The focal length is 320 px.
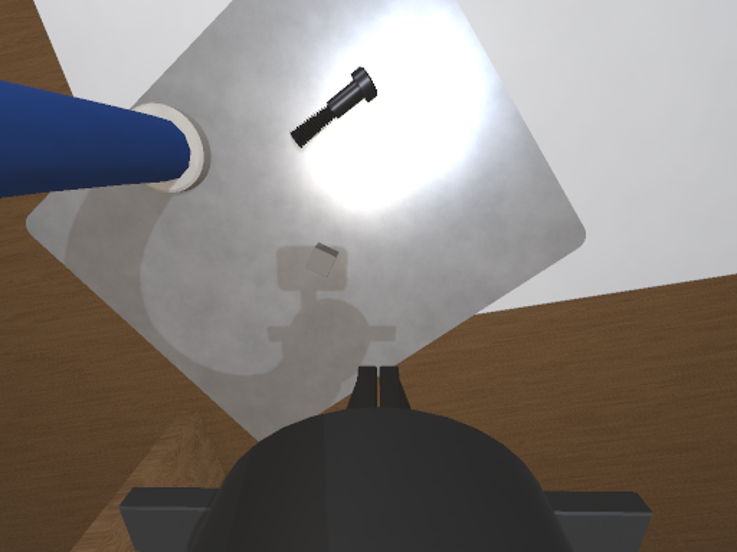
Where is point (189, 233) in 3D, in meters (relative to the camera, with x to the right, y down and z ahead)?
(-0.218, -0.052, 0.390)

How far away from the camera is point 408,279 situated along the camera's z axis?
1.329 feet

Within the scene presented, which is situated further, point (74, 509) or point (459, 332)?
point (74, 509)

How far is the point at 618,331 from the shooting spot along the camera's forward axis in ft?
3.901

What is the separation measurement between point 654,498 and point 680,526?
24.9 centimetres

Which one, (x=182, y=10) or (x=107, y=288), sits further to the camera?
(x=107, y=288)

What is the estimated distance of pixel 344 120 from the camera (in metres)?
0.348

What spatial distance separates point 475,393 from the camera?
1.283 metres

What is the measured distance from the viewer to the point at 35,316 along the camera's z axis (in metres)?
1.201

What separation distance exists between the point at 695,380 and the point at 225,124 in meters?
1.787

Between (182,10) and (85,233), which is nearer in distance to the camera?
(182,10)

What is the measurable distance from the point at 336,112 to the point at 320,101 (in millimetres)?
34

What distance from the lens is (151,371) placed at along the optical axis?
4.168 feet

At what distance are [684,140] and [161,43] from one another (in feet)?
1.851

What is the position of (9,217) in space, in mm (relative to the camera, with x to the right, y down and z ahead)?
(-1213, -197, 1084)

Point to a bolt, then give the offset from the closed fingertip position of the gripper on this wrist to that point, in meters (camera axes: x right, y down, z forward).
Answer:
(337, 107), offset (-0.035, -0.215, 0.183)

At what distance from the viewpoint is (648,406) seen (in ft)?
4.240

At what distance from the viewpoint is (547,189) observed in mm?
368
